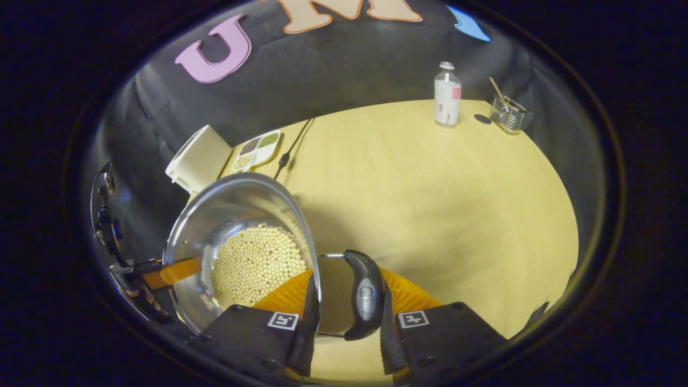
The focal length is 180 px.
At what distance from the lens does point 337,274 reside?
209 mm

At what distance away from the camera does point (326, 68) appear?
33.4 centimetres

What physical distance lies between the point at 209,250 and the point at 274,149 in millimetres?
322

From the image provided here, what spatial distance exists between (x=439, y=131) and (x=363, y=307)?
41.1 centimetres

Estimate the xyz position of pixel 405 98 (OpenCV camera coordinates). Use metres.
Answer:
(0.189, -0.351, 0.433)

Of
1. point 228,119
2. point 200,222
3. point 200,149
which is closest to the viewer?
point 200,222

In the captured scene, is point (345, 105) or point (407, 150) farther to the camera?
point (345, 105)

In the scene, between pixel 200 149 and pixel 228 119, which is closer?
pixel 200 149

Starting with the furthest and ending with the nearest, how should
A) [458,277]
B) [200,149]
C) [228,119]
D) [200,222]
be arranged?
1. [228,119]
2. [200,149]
3. [200,222]
4. [458,277]

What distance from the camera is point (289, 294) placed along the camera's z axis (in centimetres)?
9.0

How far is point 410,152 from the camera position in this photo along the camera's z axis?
320 millimetres

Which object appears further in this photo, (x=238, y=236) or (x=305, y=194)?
(x=305, y=194)

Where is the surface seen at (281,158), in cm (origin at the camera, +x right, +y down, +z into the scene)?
(-13.9, -9.7, 35.7)

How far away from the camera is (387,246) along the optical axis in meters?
0.23

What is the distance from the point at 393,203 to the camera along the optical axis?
0.27 metres

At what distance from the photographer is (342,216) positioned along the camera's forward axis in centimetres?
27.7

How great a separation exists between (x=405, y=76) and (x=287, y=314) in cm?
57.8

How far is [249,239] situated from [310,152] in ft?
0.88

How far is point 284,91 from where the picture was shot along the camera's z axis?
0.39 metres

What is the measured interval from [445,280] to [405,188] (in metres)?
0.18

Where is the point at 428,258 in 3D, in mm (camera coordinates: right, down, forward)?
(115, 95, 204)

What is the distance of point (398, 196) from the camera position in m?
0.27

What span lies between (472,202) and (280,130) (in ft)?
1.81
